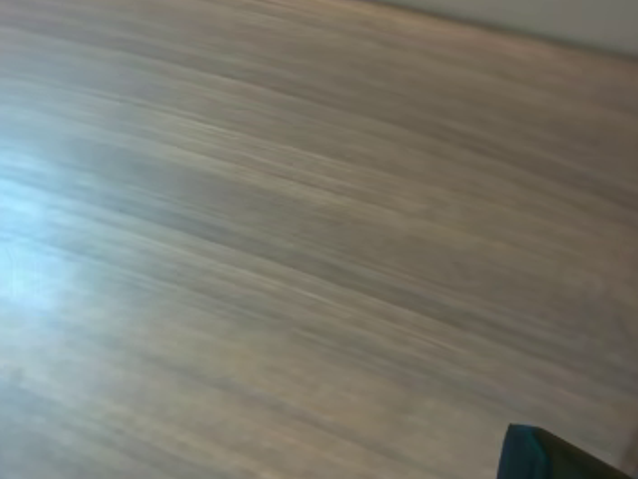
how far away is point (422, 438) from the camera in this shot
A rough figure will do.
It's roughly 41 cm from the lens.

Give me the depth of point (487, 277). A rough figure will do.
It's 44 cm away.

Can you tell how far point (506, 418) is from the camera? A rough figure will do.
42 cm, roughly.

